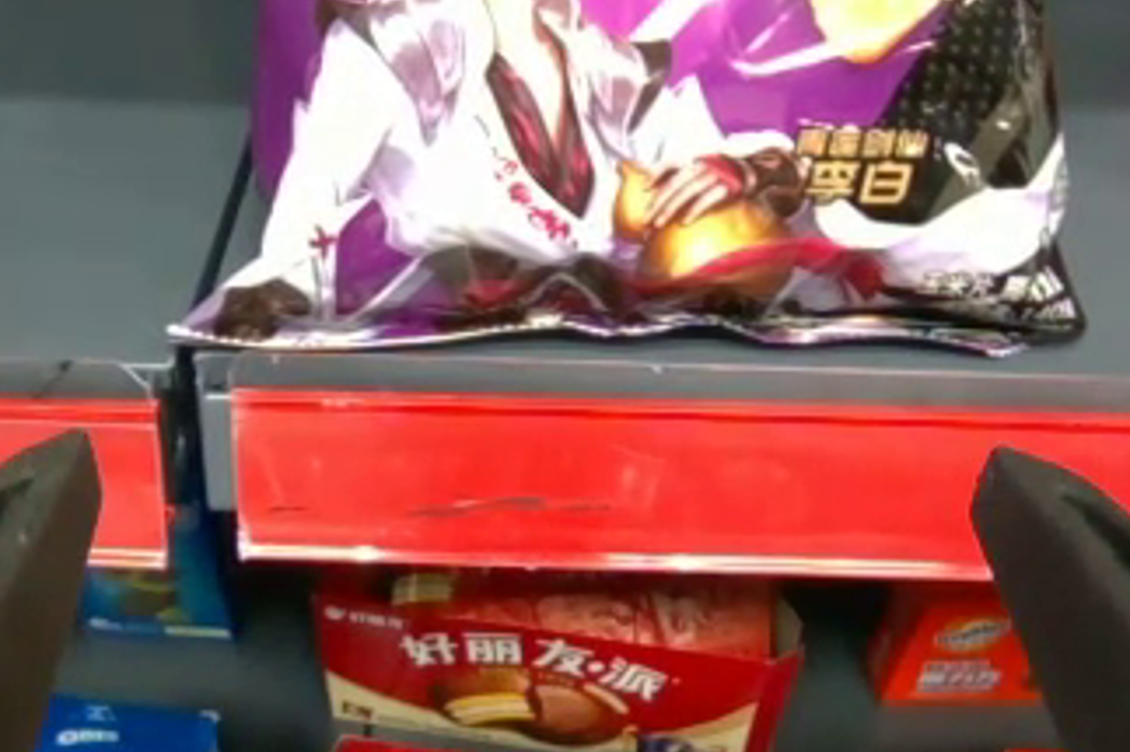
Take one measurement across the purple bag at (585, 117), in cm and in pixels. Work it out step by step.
Real span ≈ 15.5 cm
Edge pixels: (257, 117), (1054, 117)
Span in pixels = 1054 - 257 = 797 px
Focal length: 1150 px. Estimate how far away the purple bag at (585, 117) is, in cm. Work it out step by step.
Distance = focal length · real span / span in pixels = 1150 · 15.5 / 797 = 22.4 cm
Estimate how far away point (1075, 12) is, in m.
0.36
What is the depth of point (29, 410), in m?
0.25
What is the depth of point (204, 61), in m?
0.34
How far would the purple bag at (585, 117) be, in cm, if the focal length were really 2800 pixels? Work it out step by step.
Distance = focal length · real span / span in pixels = 2800 · 15.5 / 797 = 54.5 cm
